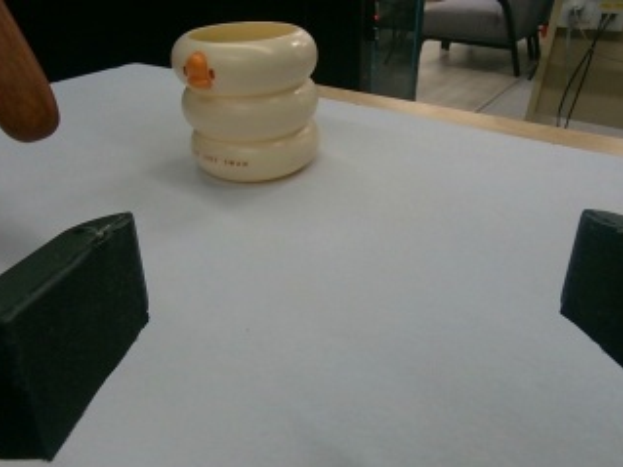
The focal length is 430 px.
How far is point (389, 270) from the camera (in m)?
0.237
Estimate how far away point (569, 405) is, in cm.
16.6
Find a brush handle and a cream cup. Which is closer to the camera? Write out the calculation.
Brush handle: pixel (14, 86), depth: about 20.0 cm
Cream cup: pixel (250, 57), depth: about 27.0 cm
Compare the depths: 20.0 < 27.0
Answer: brush handle
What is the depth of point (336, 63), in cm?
152.0
